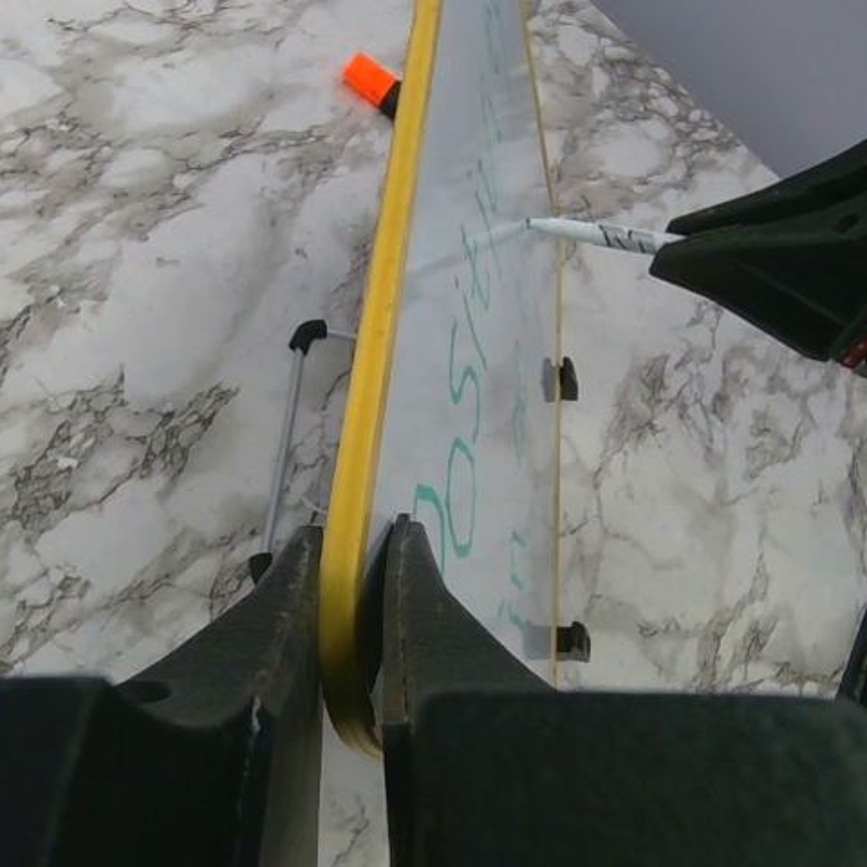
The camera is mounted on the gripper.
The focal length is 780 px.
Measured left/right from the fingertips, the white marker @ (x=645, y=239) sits 4.6 inches to the right.
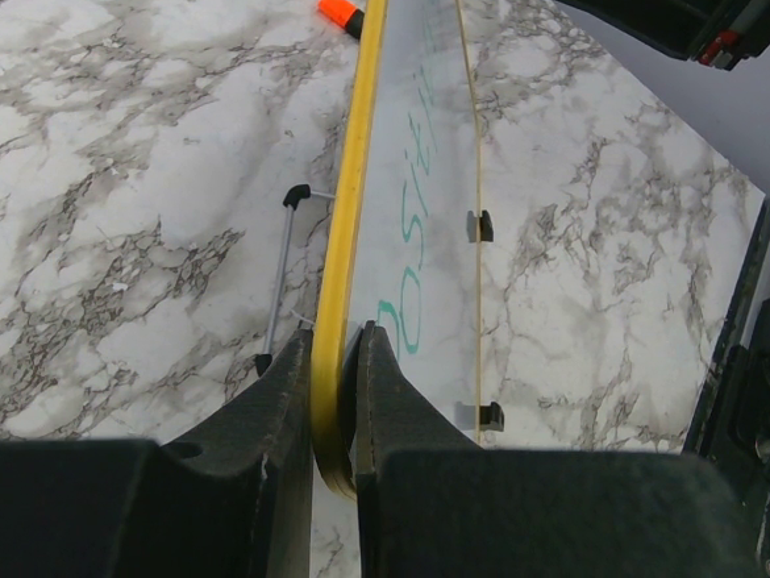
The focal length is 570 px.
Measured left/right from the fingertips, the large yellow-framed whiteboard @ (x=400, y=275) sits 0.7 inches to the right.
